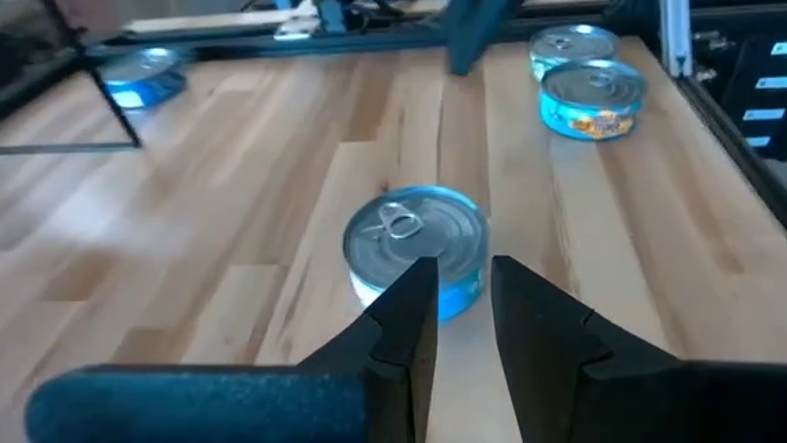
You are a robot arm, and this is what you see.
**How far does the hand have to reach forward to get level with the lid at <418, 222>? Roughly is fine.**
Around 12 cm forward.

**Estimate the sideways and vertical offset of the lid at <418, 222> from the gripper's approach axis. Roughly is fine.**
It's 2 cm left and 4 cm down in the gripper's frame.

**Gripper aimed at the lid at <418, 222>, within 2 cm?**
no

